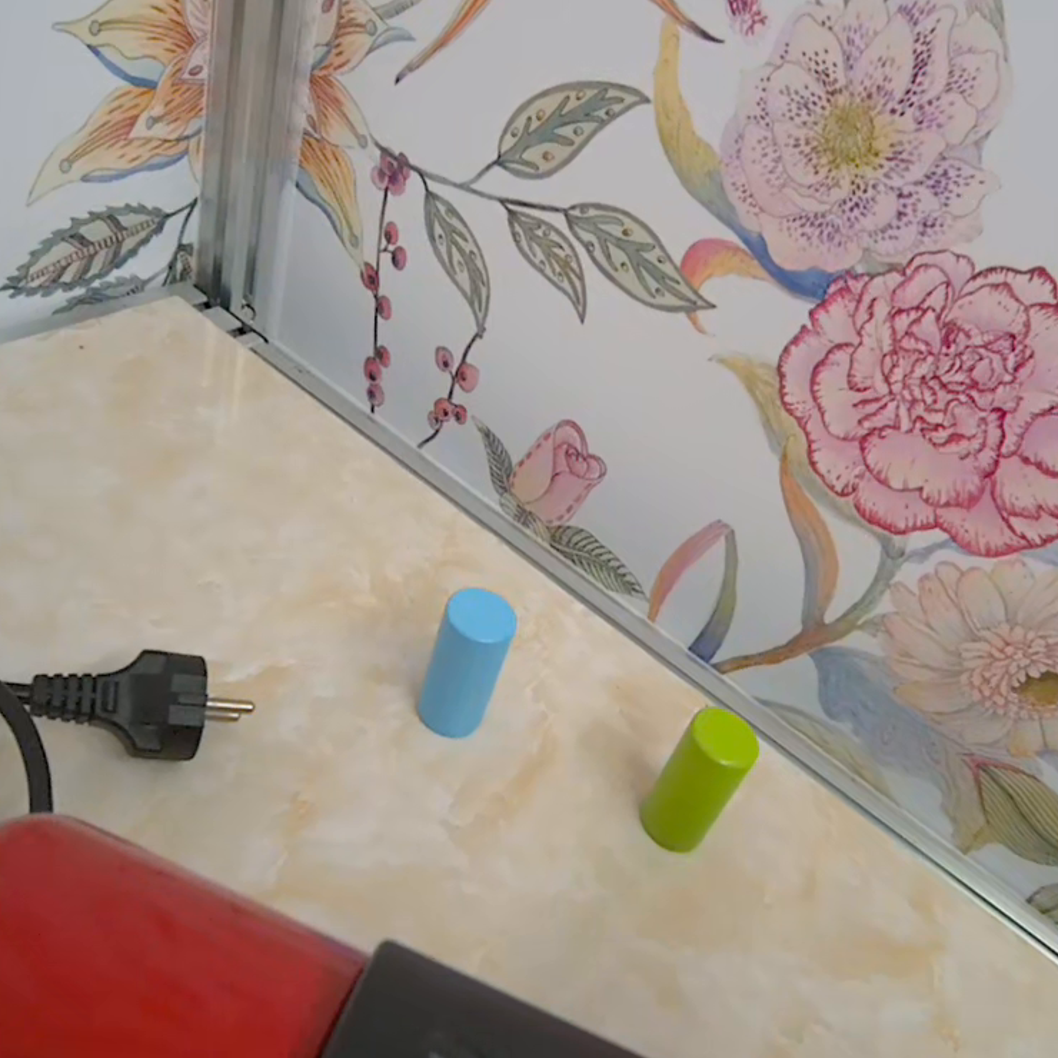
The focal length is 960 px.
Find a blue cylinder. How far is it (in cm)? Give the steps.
Location: (476, 628)
Edges: (438, 732), (491, 591)
Apparent size = sqrt((491 - 438)^2 + (732 - 591)^2) = 151 px
Actual size: about 6.2 cm
Depth = focal length * actual size / apparent size = 960 * 6.2 / 151 = 39.4 cm
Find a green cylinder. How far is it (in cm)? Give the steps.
Location: (715, 752)
Edges: (656, 841), (738, 718)
Apparent size = sqrt((738 - 656)^2 + (841 - 718)^2) = 148 px
Actual size: about 6.2 cm
Depth = focal length * actual size / apparent size = 960 * 6.2 / 148 = 40.2 cm
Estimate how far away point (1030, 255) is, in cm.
40.3
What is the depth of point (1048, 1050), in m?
0.408
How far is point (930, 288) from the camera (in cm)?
42.8
